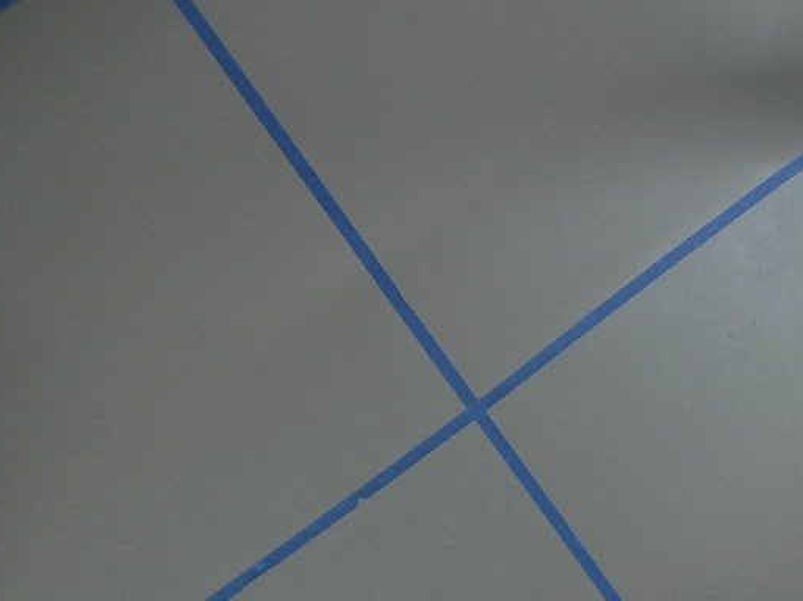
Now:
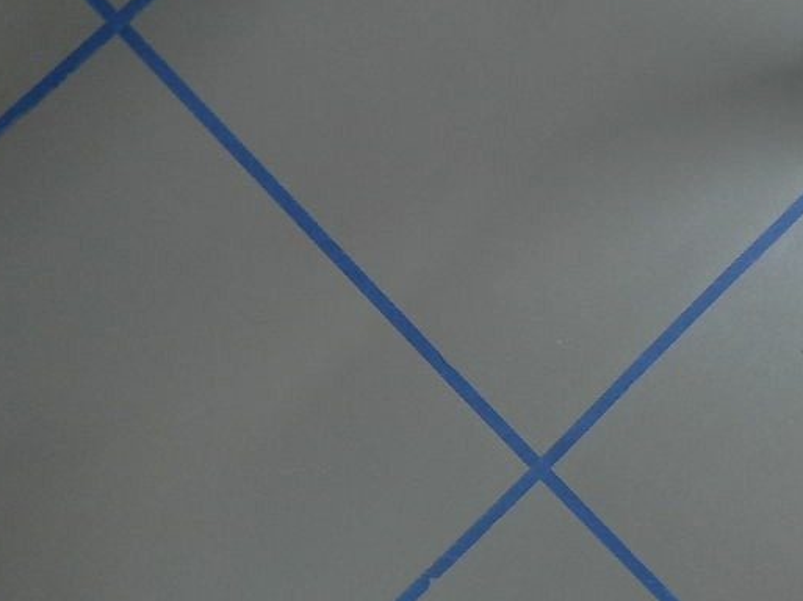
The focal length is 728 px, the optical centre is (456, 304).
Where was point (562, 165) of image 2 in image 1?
[536, 130]
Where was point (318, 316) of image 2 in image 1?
[286, 238]
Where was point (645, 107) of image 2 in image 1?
[620, 88]
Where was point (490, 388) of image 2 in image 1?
[440, 329]
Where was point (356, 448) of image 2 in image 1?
[306, 368]
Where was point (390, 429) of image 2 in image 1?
[341, 354]
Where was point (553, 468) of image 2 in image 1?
[488, 411]
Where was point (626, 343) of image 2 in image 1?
[571, 305]
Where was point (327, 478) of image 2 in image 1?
[275, 392]
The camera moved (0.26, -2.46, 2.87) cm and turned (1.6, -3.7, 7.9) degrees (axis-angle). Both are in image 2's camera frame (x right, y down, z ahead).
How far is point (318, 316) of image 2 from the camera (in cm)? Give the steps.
Same point in image 1: (286, 238)
Lens distortion: small
Without the rotation = (286, 238) rotated by (-1.6, 3.7, -7.9) degrees = (329, 280)
Parallax in y = 280 − 316 = -36 px
Pixels from centre = 280 − 304 = -24 px
Depth = (focal length × move down − pixels from centre × move ahead) / parallax = (728 × (-2.46) − (-24) × 2.87) / (-36) = (-1790.88 − (-68.88)) / (-36) = -1722 / (-36) = 47.8 cm
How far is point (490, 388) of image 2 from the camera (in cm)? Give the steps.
Same point in image 1: (440, 329)
Lens distortion: small
Without the rotation = (440, 329) rotated by (-1.6, 3.7, -7.9) degrees = (492, 348)
Parallax in y = 348 − 388 = -40 px
Pixels from centre = 348 − 304 = 44 px
Depth = (focal length × move down − pixels from centre × move ahead) / parallax = (728 × (-2.46) − 44 × 2.87) / (-40) = (-1790.88 − 126.28) / (-40) = -1917.16 / (-40) = 47.9 cm
